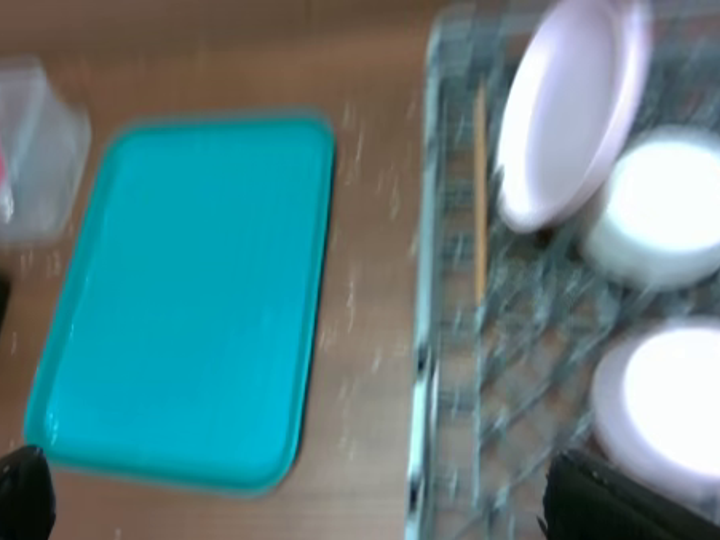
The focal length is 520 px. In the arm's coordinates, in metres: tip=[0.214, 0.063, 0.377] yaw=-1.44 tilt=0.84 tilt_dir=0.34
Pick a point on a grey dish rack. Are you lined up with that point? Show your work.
Grey dish rack: pixel (510, 352)
Where the gripper would land if lowered vertically: (400, 493)
Offset right in the image ≈ 0.104 m
Offset up in the image ≈ 0.116 m
Image right, in the arm's axes = (cos(yaw), sin(yaw)) = (cos(-1.44), sin(-1.44)) = (0.130, -0.991)
Image up, in the arm's axes = (-sin(yaw), cos(yaw)) = (0.991, 0.130)
Move = offset right × image right + offset up × image up = 0.104 × (0.130, -0.991) + 0.116 × (0.991, 0.130) = (0.128, -0.088) m
New position = tip + move = (0.214, 0.063) + (0.128, -0.088) = (0.342, -0.025) m
Length of the move = √(0.128² + (-0.088)²) = 0.155 m
Lined up (within 0.02 m)? 0.155 ≥ 0.02, so no
